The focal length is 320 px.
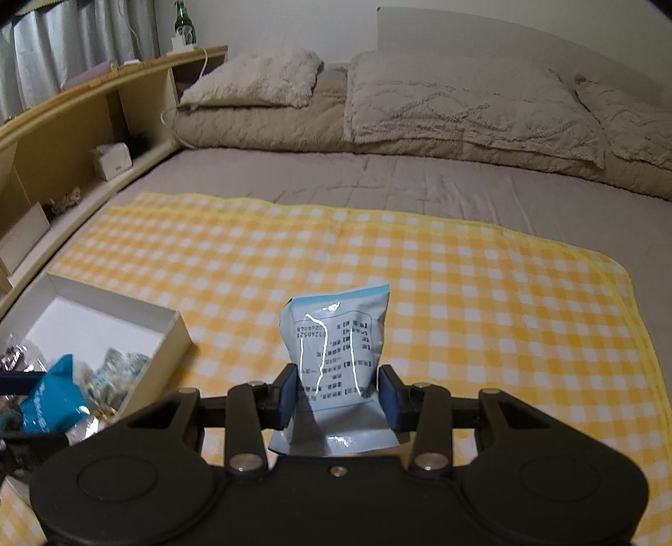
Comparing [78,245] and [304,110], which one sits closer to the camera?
[78,245]

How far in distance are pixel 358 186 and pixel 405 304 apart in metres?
0.316

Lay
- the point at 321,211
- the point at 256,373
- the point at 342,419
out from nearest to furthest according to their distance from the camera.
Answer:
the point at 342,419, the point at 256,373, the point at 321,211

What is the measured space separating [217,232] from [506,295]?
1.459 feet

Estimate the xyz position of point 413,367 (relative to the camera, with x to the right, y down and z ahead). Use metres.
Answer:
(0.076, 0.092, 0.294)

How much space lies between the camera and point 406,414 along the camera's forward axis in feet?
0.297

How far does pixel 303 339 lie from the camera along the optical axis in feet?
0.458

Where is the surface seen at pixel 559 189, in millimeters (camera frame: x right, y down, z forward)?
(509, -199, 575)

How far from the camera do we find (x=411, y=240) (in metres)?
0.448

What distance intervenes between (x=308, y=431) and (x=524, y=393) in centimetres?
24.3

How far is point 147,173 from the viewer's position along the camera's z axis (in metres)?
0.734

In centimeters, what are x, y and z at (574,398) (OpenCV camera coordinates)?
(24.6, 12.5, 23.8)

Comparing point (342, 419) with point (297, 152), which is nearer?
point (342, 419)

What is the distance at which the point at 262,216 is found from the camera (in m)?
0.526

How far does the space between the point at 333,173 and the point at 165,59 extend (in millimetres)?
650

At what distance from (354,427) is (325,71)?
3.308 feet

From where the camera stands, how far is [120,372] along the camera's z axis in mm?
242

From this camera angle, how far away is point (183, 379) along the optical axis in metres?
0.298

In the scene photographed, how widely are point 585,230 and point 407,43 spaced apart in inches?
32.48

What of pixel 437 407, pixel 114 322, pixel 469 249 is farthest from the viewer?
pixel 469 249

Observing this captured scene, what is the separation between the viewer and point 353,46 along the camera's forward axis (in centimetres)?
89.2

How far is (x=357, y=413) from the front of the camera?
12.0cm

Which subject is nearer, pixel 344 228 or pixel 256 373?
pixel 256 373
